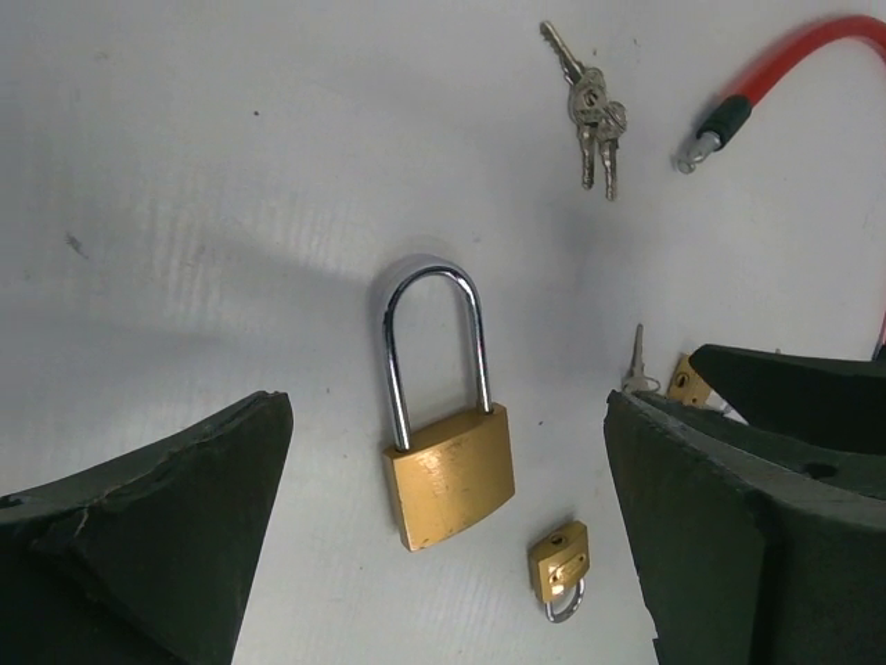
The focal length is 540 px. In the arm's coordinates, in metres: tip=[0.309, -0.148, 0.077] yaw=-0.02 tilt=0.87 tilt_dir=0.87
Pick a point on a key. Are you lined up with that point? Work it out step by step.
Key: at (573, 68)
Where the gripper would land if it went straight down: (346, 355)
Gap right in the image ≈ 0.104 m
Gap up in the image ≈ 0.108 m
Image right, in the arm's axes = (cos(yaw), sin(yaw)) = (cos(-0.02), sin(-0.02)) = (1.000, -0.020)
Image up, in the arm's axes = (-sin(yaw), cos(yaw)) = (0.020, 1.000)
Move = gap right × image right + gap up × image up = 0.104 × (1.000, -0.020) + 0.108 × (0.020, 1.000) = (0.106, 0.106) m
Goal = tip + move = (0.309, -0.148) + (0.106, 0.106) = (0.415, -0.042) m
Distance to move = √(0.106² + 0.106²) = 0.150 m
Lined up (within 0.02 m)? 0.150 ≥ 0.02, so no
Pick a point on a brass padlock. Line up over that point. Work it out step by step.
Brass padlock: at (450, 470)
Where the gripper would land if it went straight down: (346, 355)
Gap right in the image ≈ 0.036 m
Gap up in the image ≈ -0.050 m
Image right, in the arm's axes = (cos(yaw), sin(yaw)) = (cos(-0.02), sin(-0.02)) = (1.000, -0.020)
Image up, in the arm's axes = (-sin(yaw), cos(yaw)) = (0.020, 1.000)
Move = gap right × image right + gap up × image up = 0.036 × (1.000, -0.020) + (-0.050) × (0.020, 1.000) = (0.035, -0.051) m
Goal = tip + move = (0.309, -0.148) + (0.035, -0.051) = (0.344, -0.199) m
Distance to move = √(0.035² + (-0.051)²) = 0.062 m
Lined up before the move (within 0.02 m)? 0.062 ≥ 0.02, so no
